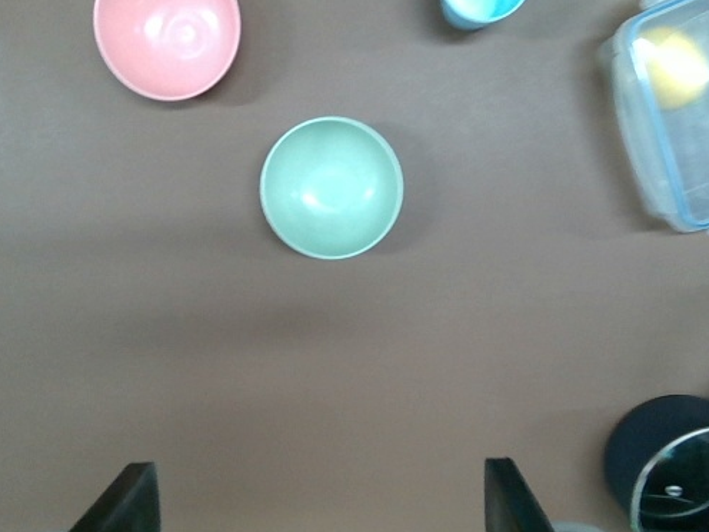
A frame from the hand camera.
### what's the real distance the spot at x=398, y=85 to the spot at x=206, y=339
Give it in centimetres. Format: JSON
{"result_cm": 34.4}

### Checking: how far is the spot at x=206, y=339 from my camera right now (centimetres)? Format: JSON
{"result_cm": 62.1}

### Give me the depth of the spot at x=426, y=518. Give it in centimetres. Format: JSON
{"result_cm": 65.8}

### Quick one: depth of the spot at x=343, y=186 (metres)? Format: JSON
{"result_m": 0.574}

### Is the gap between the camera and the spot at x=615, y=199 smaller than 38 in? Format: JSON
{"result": true}

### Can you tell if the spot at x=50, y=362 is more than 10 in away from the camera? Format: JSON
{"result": true}

